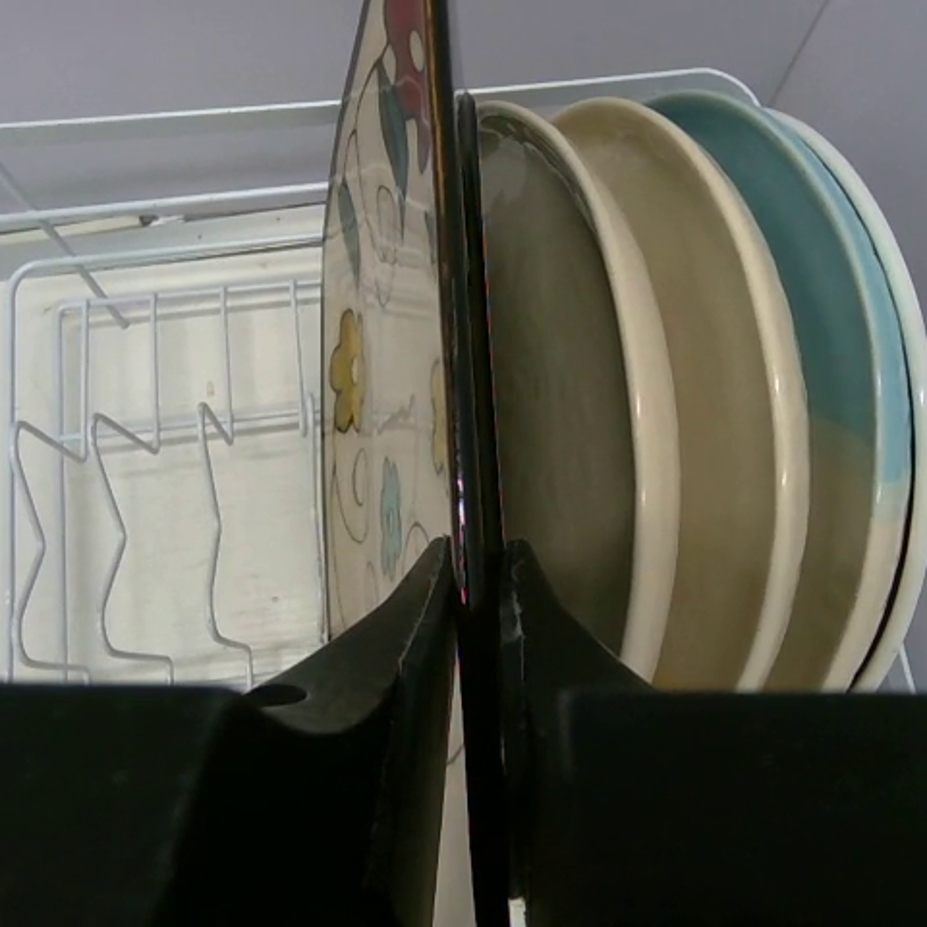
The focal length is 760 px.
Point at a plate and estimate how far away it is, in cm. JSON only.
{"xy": [846, 323], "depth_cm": 15.5}
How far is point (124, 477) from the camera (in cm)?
34.0
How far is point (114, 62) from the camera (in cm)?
30.8
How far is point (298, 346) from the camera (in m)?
0.358
